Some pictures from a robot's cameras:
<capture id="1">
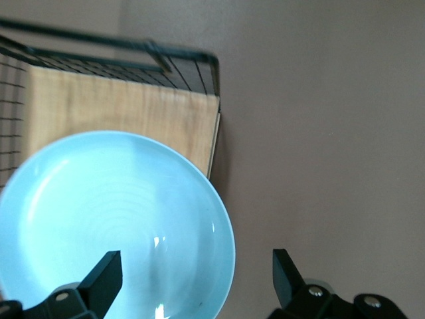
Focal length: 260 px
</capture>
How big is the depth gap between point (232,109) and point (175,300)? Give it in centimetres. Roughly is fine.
15
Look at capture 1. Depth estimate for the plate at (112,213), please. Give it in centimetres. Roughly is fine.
20
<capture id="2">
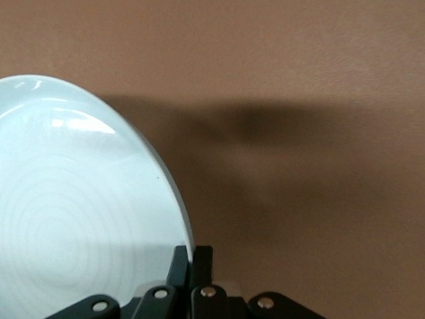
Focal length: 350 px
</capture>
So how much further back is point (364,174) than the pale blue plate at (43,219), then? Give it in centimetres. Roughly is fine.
4
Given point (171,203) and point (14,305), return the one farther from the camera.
point (14,305)
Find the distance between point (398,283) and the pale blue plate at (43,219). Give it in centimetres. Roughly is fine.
24
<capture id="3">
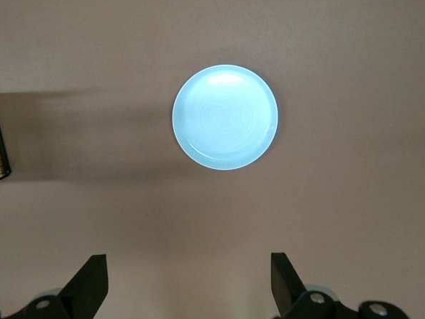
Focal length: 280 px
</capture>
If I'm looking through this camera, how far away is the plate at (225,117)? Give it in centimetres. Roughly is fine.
50
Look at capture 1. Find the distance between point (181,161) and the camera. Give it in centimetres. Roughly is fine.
19
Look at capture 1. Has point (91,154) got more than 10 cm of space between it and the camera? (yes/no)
yes
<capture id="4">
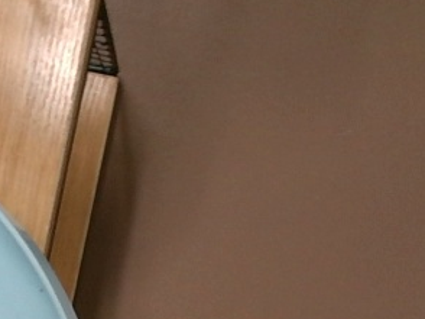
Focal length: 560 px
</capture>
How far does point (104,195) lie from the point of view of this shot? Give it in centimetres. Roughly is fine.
37
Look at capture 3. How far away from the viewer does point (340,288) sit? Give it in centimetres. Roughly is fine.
61
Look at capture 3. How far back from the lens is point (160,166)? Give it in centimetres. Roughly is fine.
53
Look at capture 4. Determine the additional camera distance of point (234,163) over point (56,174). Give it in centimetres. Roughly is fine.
18
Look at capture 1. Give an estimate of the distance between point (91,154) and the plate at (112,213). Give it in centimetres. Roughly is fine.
5
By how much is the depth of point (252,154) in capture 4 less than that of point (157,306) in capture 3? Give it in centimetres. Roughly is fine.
24
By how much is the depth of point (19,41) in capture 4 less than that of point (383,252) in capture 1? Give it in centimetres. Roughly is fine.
16
